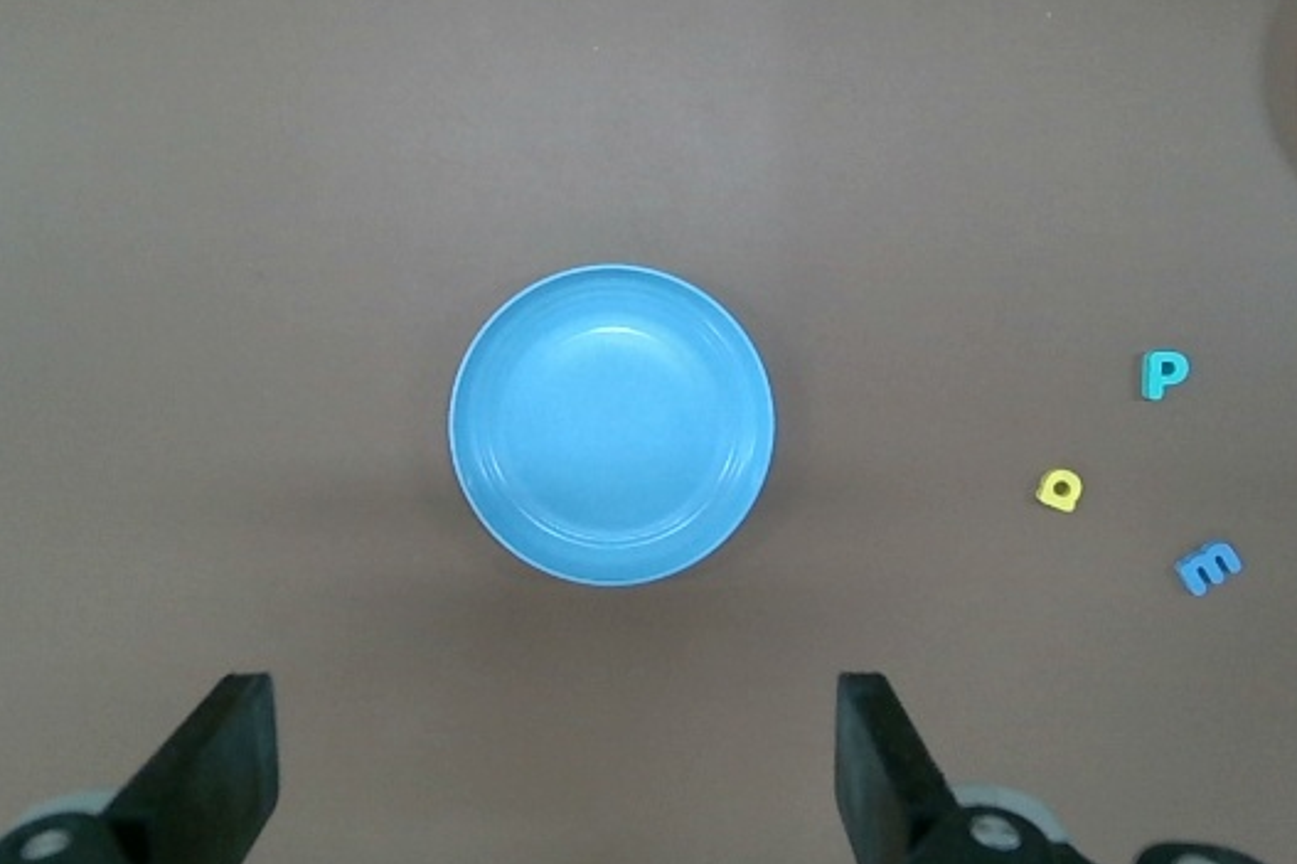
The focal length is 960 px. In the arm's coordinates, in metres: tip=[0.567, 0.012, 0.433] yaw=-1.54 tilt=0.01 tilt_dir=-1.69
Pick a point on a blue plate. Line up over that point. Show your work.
Blue plate: at (614, 407)
Where the gripper would land: (596, 371)
Gap right in the picture ≈ 0.010 m
Gap up in the picture ≈ -0.022 m
Picture right, in the arm's axes = (cos(yaw), sin(yaw)) = (cos(-1.54), sin(-1.54)) = (0.031, -1.000)
Picture up, in the arm's axes = (-sin(yaw), cos(yaw)) = (1.000, 0.031)
Move = gap right × picture right + gap up × picture up = 0.010 × (0.031, -1.000) + (-0.022) × (1.000, 0.031) = (-0.022, -0.011) m
New position = tip + move = (0.567, 0.012) + (-0.022, -0.011) = (0.545, 0.001) m
Distance to move = √((-0.022)² + (-0.011)²) = 0.025 m
Lined up to begin with (within 0.02 m)? 0.025 ≥ 0.02, so no
